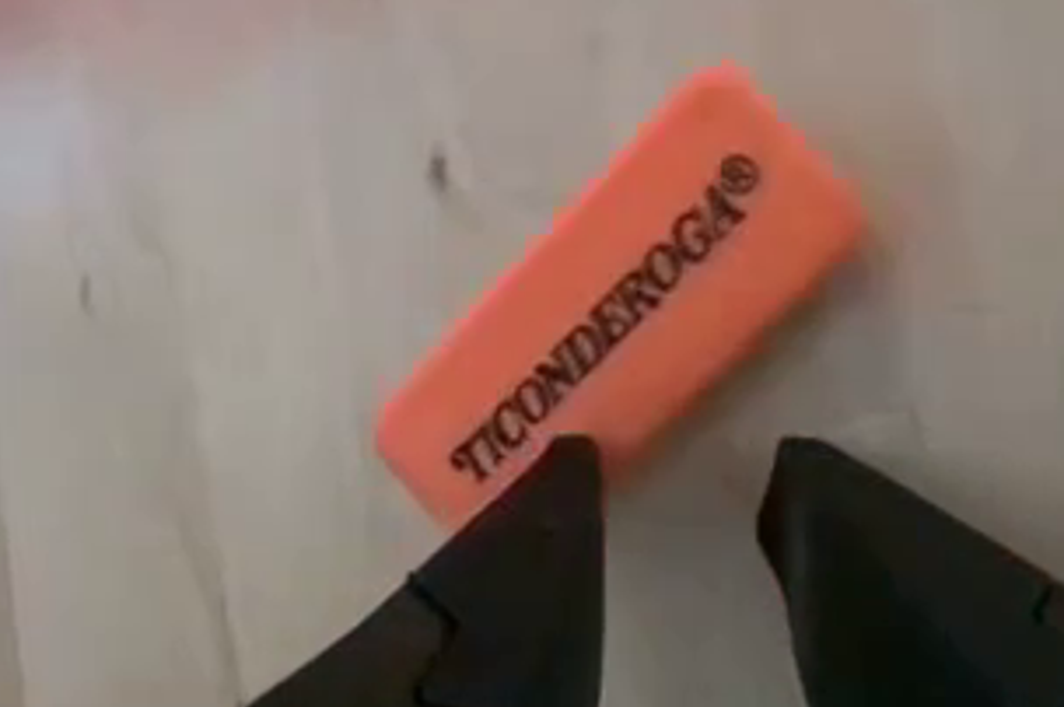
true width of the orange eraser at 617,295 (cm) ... 1.9
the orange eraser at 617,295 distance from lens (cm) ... 9.4
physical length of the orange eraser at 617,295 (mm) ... 46
